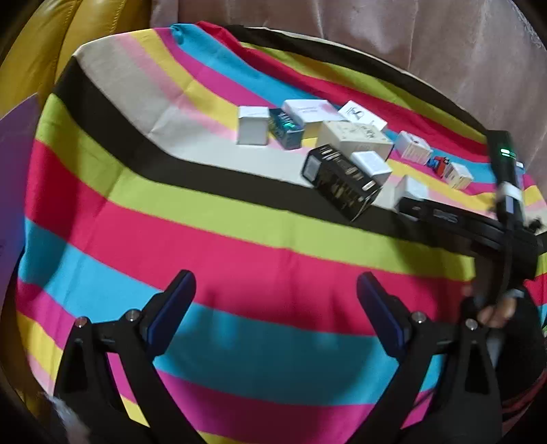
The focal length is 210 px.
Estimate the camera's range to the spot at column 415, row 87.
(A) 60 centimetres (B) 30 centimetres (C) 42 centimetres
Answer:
B
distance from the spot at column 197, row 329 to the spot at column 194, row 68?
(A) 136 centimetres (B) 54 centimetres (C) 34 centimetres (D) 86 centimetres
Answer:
C
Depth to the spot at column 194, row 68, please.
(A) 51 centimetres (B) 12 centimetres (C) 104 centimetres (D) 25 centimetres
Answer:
D
